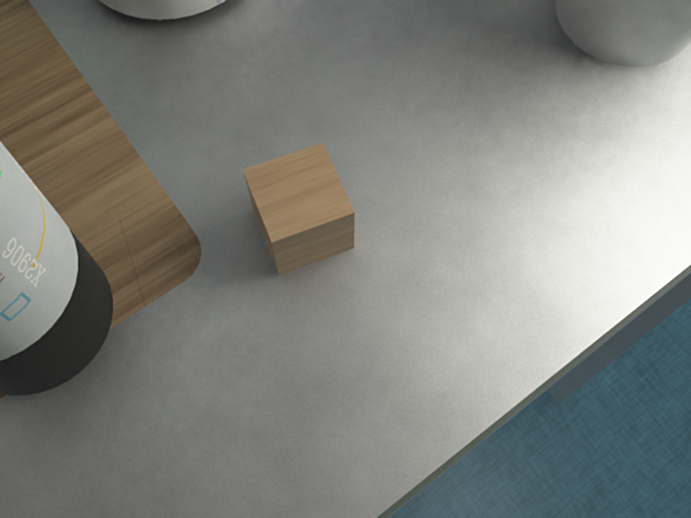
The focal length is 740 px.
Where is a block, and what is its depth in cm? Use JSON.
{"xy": [301, 208], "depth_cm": 25.8}
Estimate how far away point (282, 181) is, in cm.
26.2
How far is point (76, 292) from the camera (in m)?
0.24
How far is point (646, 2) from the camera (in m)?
0.28
